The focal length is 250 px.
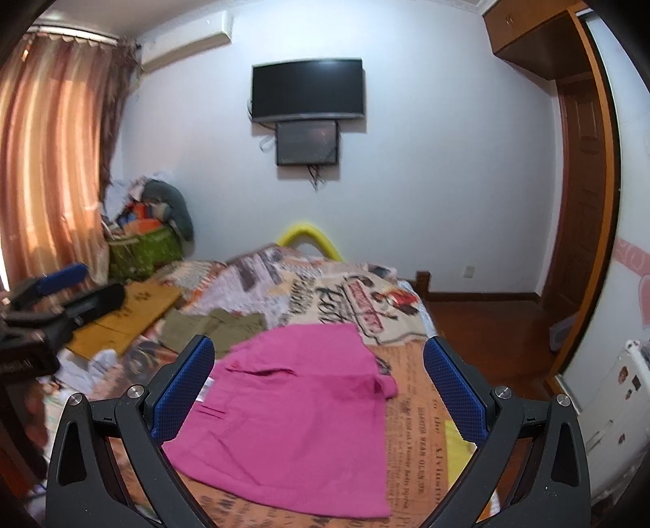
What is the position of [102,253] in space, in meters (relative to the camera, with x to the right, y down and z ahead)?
(-1.598, -0.120, 1.350)

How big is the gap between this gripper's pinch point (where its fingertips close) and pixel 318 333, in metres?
0.460

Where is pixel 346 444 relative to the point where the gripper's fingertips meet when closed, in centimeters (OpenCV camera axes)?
(4.0, 21.7, 16.8)

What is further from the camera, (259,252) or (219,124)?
(219,124)

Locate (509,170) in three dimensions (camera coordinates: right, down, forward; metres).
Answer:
(1.451, -0.748, 1.373)

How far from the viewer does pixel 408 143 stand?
143.1cm

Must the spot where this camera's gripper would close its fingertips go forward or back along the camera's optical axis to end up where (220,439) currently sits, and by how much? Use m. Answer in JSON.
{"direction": "forward", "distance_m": 0.133}

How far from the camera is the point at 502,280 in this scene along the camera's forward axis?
5.591ft

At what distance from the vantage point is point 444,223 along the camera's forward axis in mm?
1599

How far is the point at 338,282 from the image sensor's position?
853 mm

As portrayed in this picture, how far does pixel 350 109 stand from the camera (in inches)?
52.42

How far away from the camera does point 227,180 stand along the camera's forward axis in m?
1.648

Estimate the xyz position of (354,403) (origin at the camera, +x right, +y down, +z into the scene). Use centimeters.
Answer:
(6.2, 22.8, 38.0)

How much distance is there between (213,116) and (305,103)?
0.706 metres

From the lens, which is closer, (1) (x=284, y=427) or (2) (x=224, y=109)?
(1) (x=284, y=427)

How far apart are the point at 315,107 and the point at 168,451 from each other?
5.558 feet

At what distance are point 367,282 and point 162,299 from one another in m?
0.786

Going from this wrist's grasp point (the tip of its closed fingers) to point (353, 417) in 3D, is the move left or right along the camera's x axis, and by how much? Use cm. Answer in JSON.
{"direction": "right", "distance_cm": 5.7}

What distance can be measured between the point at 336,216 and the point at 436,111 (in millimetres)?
1042

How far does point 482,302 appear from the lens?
5.829ft

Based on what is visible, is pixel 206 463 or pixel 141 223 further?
pixel 141 223

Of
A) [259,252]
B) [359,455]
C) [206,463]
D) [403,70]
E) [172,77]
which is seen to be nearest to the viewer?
[206,463]

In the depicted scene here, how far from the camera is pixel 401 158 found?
1.476m

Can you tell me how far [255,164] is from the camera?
62.65 inches

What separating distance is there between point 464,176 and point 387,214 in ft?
2.136

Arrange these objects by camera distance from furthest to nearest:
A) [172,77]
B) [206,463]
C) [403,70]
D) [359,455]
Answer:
[172,77]
[403,70]
[359,455]
[206,463]

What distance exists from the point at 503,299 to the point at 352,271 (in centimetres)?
174.1
